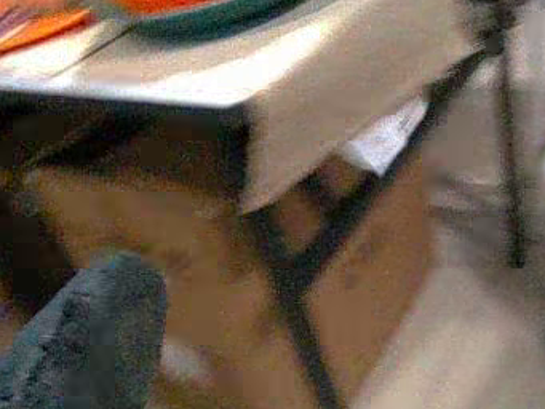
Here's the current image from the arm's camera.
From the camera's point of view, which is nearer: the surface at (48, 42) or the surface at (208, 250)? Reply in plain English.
It looks like the surface at (48, 42) is nearer.
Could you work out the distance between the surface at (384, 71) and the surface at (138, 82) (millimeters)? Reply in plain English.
My estimate is 189 millimetres.
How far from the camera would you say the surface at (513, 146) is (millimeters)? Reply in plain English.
I'd say 917 millimetres.
